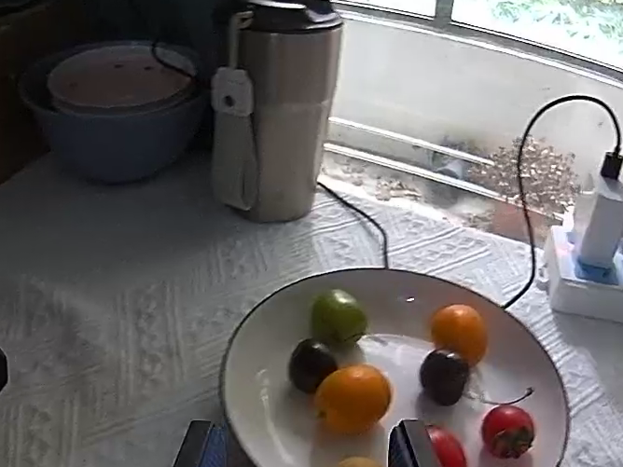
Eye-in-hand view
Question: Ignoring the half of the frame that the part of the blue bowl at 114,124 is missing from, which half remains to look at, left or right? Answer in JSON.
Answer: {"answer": "left"}

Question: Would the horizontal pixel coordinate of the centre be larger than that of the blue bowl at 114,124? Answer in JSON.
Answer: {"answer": "yes"}

